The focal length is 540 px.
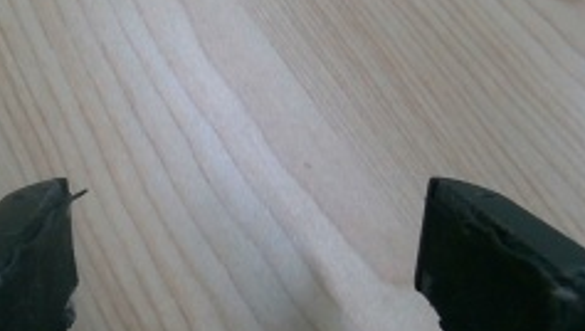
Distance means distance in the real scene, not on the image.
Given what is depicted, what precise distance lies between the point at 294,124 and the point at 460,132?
0.165 feet

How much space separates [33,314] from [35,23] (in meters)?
0.119

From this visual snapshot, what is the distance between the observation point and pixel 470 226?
9.0cm

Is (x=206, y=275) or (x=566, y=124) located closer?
(x=206, y=275)

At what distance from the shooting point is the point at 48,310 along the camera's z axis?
0.079 metres

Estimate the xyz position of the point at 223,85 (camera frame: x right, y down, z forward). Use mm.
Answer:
(-22, -25, 165)

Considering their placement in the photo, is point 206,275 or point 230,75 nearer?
point 206,275

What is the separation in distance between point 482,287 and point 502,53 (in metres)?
0.117

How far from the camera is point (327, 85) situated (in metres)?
0.171

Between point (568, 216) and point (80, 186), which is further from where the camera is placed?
point (568, 216)

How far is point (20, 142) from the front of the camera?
14.8cm

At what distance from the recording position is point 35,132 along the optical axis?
15.0cm

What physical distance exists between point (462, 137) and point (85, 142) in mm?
113

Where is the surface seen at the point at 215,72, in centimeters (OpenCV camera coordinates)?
(-2.4, -2.9, 16.6)

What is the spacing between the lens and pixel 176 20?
0.169 m

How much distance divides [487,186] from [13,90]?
14.5cm

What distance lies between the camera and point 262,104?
0.541 ft

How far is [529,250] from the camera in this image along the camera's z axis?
0.263 ft

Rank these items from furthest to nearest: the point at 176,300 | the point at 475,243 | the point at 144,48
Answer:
the point at 144,48
the point at 176,300
the point at 475,243

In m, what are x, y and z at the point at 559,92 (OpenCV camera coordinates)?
(0.081, -0.022, 0.183)

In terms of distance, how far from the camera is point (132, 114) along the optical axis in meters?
0.157

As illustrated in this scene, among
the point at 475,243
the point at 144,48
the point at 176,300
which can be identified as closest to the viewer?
the point at 475,243

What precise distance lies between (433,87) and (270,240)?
0.071 metres
